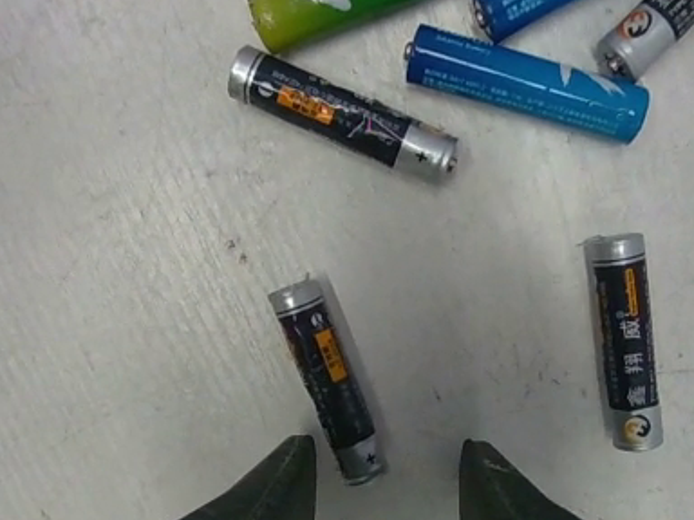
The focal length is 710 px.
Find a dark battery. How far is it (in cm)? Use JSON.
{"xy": [299, 306], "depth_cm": 13.5}
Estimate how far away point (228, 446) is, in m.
0.152
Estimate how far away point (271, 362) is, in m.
0.147
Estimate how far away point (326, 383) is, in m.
0.139
